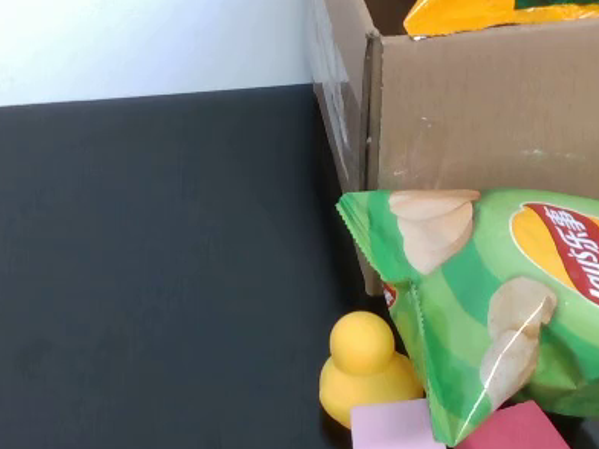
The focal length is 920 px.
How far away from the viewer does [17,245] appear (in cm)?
52.5

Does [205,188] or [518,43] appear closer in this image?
[518,43]

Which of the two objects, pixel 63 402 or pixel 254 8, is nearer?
pixel 63 402

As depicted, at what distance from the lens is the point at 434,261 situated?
0.377 metres

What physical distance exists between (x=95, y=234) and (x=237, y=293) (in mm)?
99

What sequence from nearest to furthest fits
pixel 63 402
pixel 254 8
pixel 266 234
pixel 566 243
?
pixel 566 243 → pixel 63 402 → pixel 266 234 → pixel 254 8

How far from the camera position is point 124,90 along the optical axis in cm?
64.7

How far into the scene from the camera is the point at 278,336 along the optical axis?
46.6cm

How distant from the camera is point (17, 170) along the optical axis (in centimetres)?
58.3

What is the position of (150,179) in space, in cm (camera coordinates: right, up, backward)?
(-9.3, 2.8, -57.3)

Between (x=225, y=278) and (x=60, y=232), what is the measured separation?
106mm

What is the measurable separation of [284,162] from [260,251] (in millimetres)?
88

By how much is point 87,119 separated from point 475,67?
31.0cm

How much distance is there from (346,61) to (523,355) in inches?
7.65

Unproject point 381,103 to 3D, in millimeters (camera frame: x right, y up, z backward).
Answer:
(36, 54, -412)

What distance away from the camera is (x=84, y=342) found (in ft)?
1.519

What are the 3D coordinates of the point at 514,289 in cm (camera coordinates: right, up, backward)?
(8.2, -2.5, -35.4)

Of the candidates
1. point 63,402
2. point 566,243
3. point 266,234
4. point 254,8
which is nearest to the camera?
point 566,243

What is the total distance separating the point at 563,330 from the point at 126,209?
0.289m

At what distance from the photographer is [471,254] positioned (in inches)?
14.62

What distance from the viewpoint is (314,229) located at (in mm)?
535

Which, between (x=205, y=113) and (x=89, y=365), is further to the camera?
(x=205, y=113)

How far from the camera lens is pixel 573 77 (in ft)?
1.371
